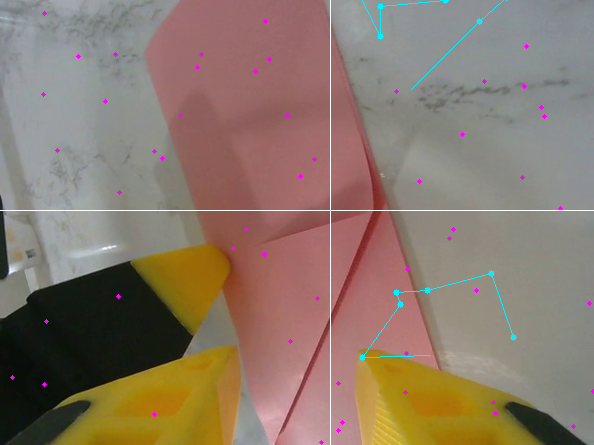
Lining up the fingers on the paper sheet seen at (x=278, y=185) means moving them 8mm left and 30mm up.
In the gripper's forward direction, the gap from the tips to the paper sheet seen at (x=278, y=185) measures 56mm.
